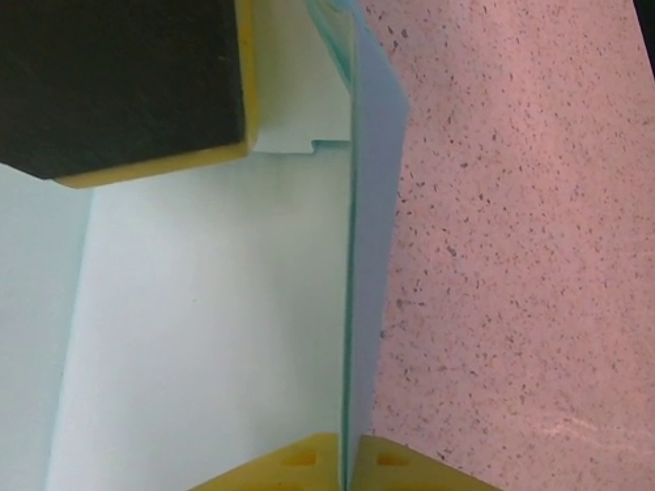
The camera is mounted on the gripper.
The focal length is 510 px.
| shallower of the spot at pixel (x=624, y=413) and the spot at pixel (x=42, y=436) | the spot at pixel (x=42, y=436) |
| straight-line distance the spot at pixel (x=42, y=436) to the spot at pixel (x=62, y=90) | 12.5 cm |
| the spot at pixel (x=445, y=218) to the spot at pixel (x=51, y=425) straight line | 19.1 cm |
